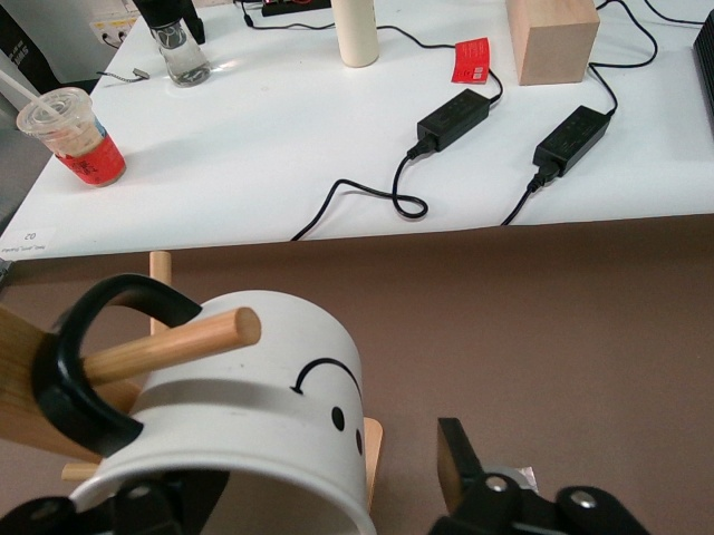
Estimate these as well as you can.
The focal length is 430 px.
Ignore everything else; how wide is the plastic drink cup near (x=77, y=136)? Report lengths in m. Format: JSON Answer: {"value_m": 0.083}
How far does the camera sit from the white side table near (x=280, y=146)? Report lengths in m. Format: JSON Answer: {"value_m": 0.661}
